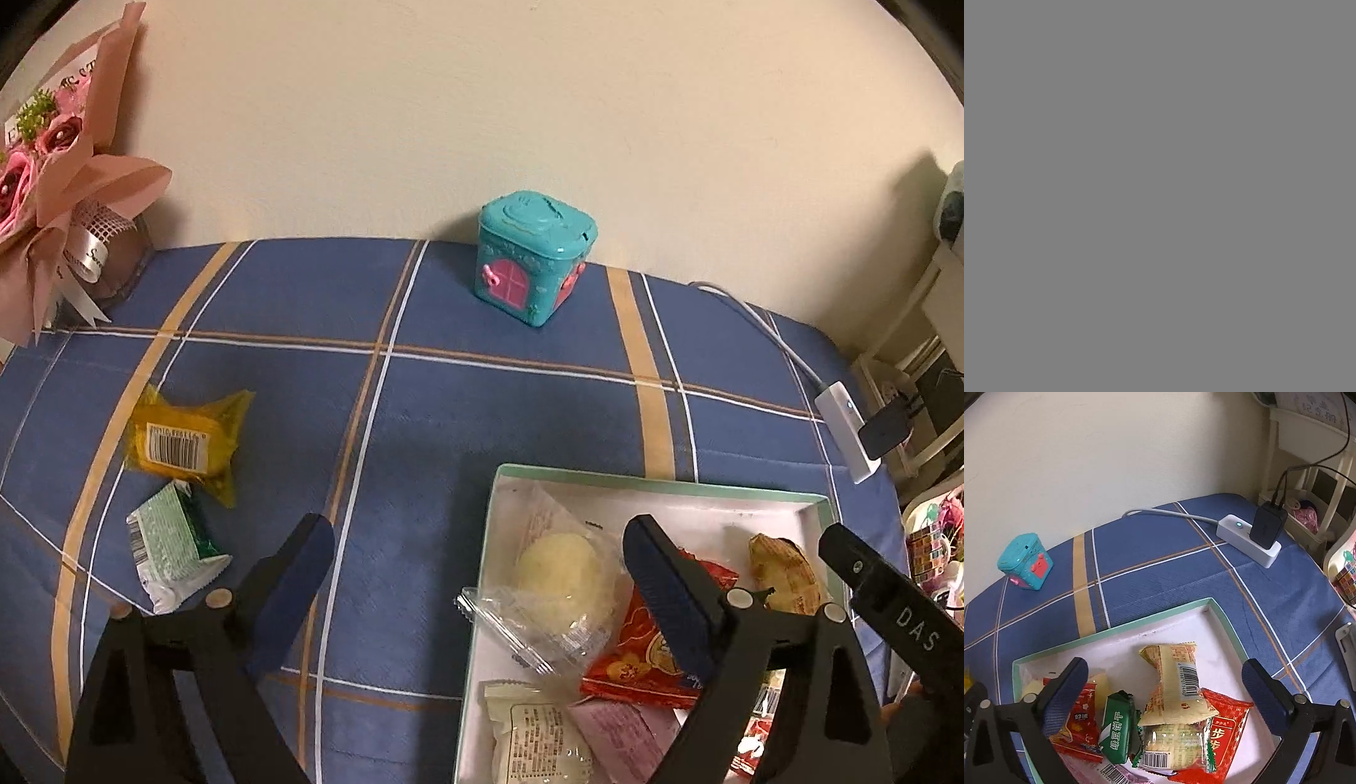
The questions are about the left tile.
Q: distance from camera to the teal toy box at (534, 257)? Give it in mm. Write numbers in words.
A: two hundred sixty-two millimetres
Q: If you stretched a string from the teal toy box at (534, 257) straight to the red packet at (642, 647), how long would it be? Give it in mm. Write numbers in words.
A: two hundred forty-nine millimetres
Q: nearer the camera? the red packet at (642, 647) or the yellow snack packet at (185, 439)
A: the red packet
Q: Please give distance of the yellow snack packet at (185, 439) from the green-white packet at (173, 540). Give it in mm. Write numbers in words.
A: sixty-one millimetres
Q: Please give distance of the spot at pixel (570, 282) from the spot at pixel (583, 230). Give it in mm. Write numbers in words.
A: forty-three millimetres
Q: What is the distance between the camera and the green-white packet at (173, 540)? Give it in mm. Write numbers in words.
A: one hundred fifty-eight millimetres
